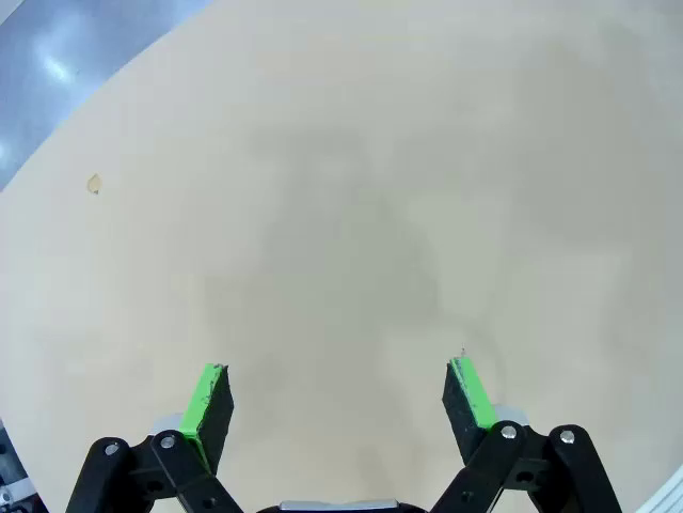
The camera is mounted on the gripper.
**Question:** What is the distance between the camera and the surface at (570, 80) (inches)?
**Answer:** 10 inches

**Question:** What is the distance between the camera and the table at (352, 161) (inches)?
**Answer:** 10 inches

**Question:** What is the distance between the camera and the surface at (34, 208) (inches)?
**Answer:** 12 inches

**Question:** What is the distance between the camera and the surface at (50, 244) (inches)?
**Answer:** 11 inches

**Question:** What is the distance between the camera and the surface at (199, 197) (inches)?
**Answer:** 11 inches

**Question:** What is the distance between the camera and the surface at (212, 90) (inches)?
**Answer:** 11 inches

